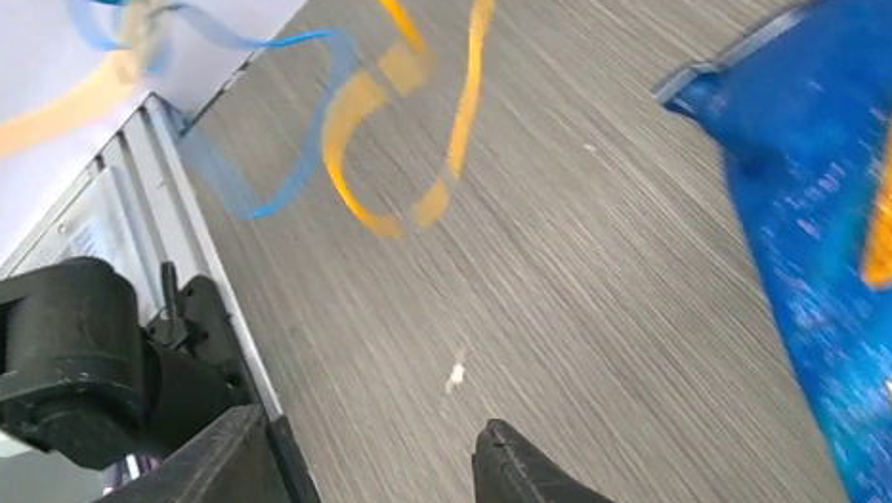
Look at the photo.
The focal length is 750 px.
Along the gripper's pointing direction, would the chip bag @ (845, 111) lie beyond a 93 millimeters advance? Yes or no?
yes
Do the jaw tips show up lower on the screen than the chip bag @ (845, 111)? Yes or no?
Yes.
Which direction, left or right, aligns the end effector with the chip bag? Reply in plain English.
The chip bag lies to the gripper's right.
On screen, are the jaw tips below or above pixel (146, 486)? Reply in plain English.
The jaw tips appear above pixel (146, 486) in the image.
